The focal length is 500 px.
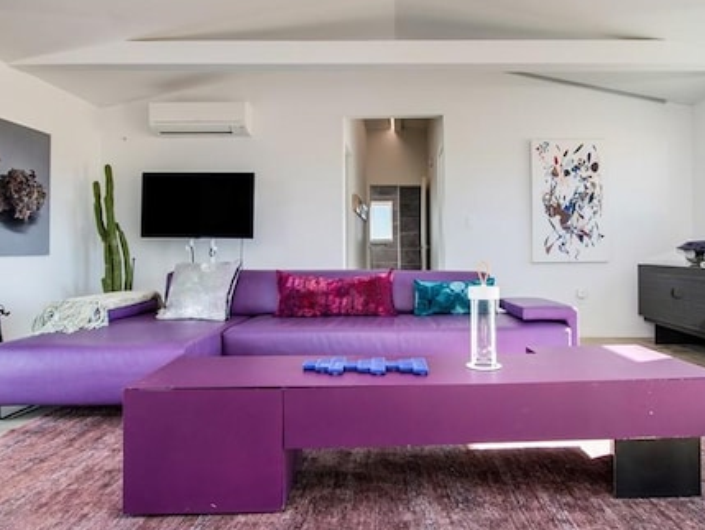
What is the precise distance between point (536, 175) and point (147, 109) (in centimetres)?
405

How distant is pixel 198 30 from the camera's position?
404 cm

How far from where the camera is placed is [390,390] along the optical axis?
1621 millimetres

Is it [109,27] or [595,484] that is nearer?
[595,484]

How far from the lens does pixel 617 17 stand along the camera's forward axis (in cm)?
348

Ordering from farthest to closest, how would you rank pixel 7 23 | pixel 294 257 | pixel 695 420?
pixel 294 257 → pixel 7 23 → pixel 695 420

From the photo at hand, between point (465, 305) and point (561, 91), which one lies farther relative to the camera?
point (561, 91)

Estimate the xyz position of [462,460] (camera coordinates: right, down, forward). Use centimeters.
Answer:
(47, 81, 205)

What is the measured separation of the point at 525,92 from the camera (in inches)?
194

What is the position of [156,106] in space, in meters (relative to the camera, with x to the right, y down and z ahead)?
(-1.87, -1.55, 5.07)

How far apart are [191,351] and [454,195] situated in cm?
322

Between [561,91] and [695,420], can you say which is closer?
[695,420]

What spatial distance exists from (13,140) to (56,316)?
1.99 meters

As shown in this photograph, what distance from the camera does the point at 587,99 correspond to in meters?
4.86

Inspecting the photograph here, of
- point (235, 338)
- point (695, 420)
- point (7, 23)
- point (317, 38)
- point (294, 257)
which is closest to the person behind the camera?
point (695, 420)

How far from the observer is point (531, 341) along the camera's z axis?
110 inches

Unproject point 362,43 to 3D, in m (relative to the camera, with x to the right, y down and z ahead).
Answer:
(0.10, -1.83, 4.10)

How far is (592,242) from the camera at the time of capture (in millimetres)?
4844

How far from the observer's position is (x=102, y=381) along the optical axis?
8.64 feet

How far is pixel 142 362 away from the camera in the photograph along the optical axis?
2.62m

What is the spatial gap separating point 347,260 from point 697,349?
11.8 feet

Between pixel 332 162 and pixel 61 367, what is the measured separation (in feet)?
10.6

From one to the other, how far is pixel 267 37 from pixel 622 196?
3730mm
